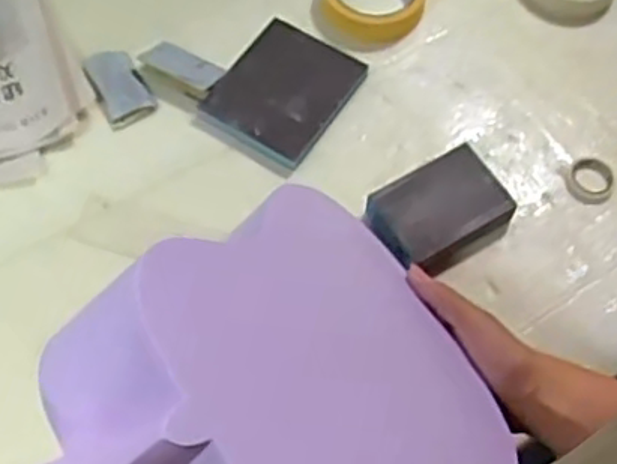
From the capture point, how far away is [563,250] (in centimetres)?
67.2

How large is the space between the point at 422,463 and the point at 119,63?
41.7 cm

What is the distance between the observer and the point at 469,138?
28.08 inches

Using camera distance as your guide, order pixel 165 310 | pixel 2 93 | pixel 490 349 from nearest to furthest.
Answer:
pixel 165 310 < pixel 490 349 < pixel 2 93

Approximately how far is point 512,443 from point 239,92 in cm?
34.9

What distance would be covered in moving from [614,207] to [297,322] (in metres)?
0.323

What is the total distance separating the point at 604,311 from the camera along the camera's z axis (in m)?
0.653

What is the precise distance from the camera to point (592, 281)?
66.3 cm

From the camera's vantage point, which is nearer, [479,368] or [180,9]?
[479,368]

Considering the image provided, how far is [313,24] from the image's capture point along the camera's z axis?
0.750 metres

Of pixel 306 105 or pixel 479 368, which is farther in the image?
pixel 306 105

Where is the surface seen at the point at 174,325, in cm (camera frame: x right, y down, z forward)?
(-5.2, 3.6, 34.9)

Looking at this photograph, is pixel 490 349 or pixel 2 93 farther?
pixel 2 93

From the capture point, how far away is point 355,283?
0.512 meters

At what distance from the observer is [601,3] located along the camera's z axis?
0.760 metres

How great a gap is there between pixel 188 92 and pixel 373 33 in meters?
0.161

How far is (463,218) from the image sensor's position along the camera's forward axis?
66.3 centimetres

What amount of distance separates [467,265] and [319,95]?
0.589 ft

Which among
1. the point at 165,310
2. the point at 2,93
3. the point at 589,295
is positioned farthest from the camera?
the point at 2,93

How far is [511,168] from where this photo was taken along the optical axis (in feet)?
2.316

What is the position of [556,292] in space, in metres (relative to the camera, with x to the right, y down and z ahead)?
(0.187, 0.045, 0.660)

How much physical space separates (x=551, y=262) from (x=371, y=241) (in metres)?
0.194

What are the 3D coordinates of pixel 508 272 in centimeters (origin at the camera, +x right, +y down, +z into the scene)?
(15.2, 3.1, 66.6)
